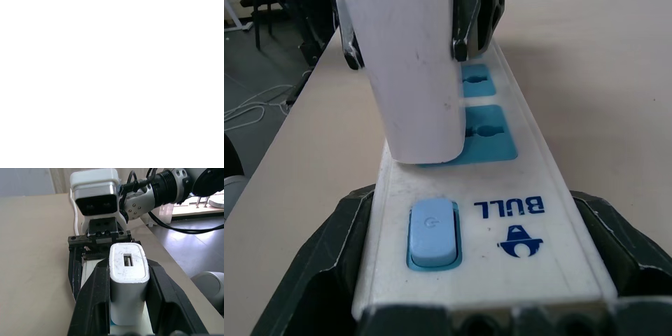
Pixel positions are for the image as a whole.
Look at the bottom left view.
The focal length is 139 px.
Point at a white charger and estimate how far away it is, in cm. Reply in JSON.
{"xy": [128, 283], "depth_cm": 7.4}
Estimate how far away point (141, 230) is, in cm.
30.6
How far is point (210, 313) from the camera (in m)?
0.149
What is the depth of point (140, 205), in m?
0.241
